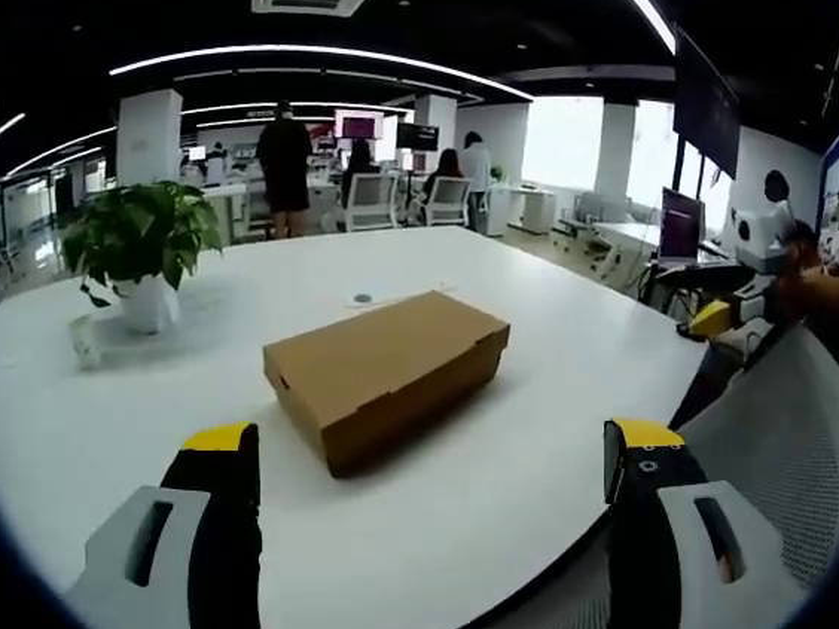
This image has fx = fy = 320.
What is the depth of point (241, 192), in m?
2.550
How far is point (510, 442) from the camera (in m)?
0.352
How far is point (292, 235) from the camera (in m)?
2.768
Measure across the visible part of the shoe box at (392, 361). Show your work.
Real span ≈ 17.0 cm
Opposite edges: (361, 314), (432, 421)
Span in the image = √((432 - 361)² + (421 - 314)²) = 128 px
